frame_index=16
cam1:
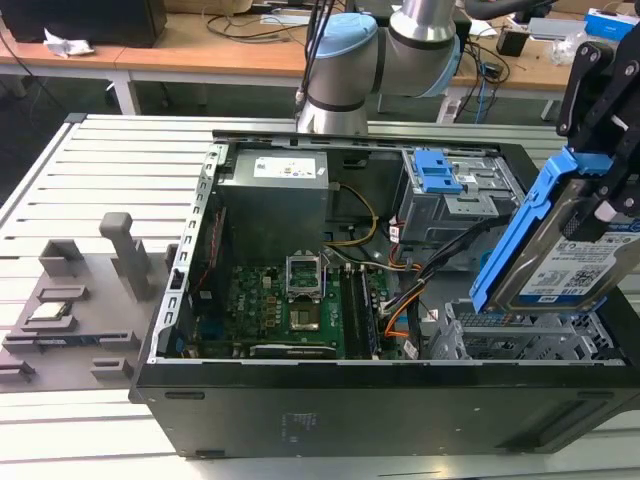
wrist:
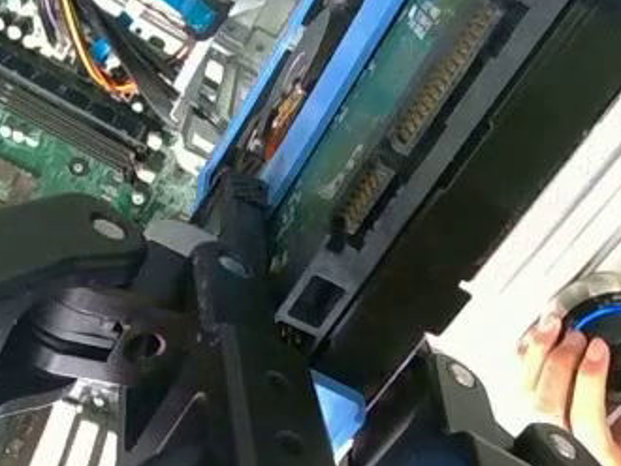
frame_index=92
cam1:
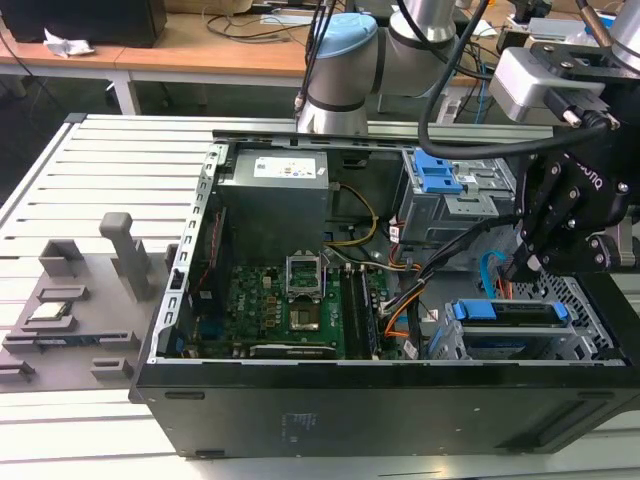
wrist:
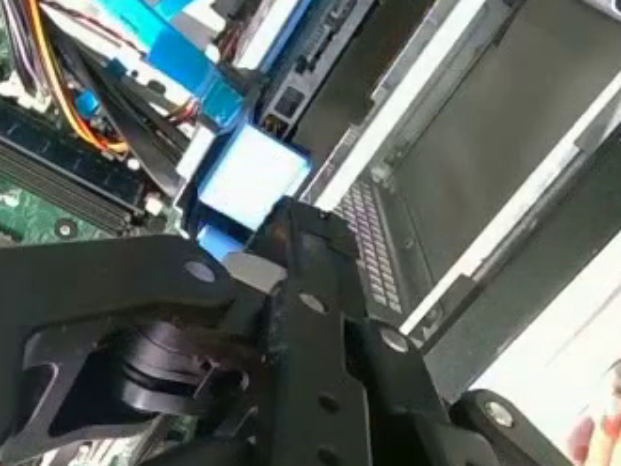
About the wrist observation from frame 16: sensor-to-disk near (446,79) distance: 11.3 centimeters
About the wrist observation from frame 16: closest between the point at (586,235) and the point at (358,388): the point at (358,388)
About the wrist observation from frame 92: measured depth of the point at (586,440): 43.9 centimeters
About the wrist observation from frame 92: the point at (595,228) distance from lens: 20.1 centimeters
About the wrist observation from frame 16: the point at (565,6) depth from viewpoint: 10.5 centimeters
